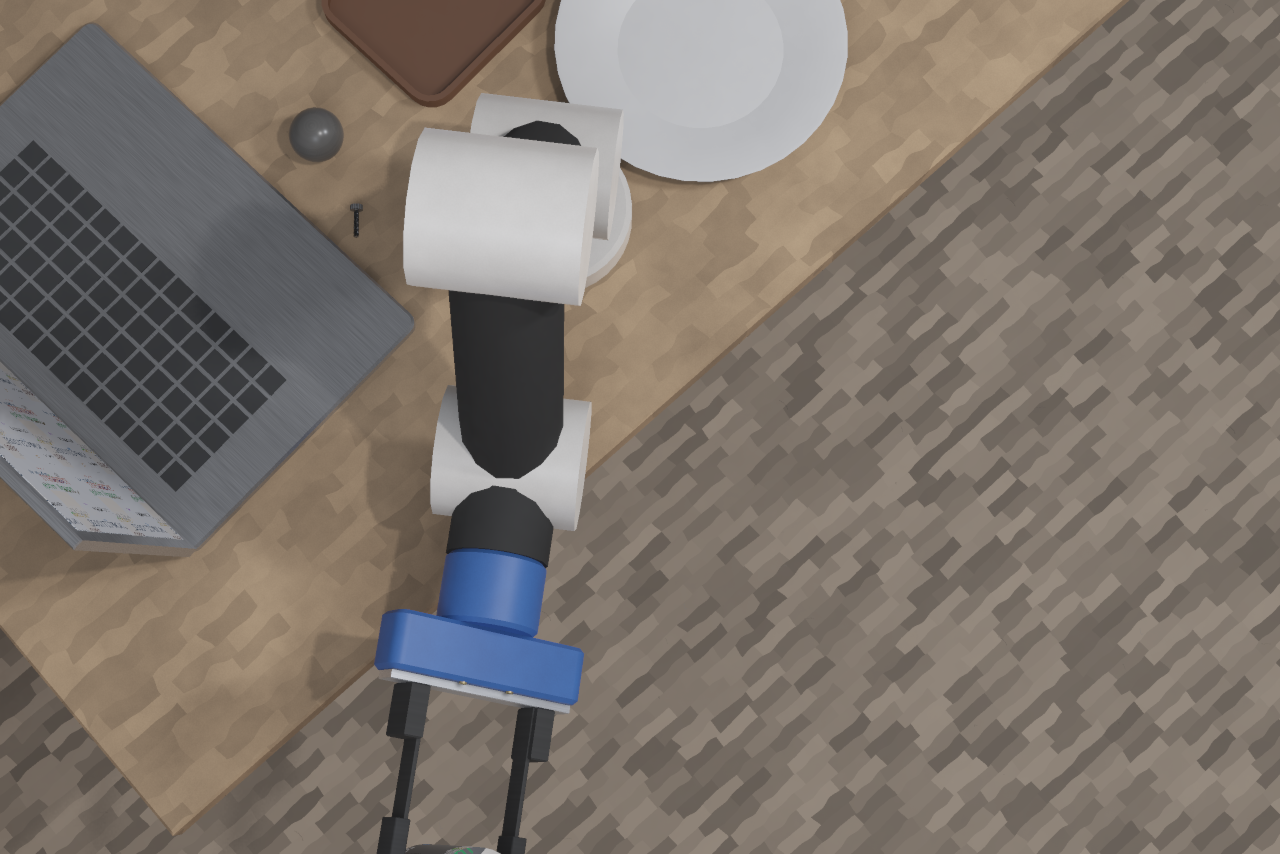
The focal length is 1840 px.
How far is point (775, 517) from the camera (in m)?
2.183
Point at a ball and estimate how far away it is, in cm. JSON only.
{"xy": [316, 134], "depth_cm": 132.4}
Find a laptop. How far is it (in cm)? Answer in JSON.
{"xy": [159, 311], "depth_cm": 132.6}
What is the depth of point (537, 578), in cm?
118.8
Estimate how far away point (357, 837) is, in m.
2.116
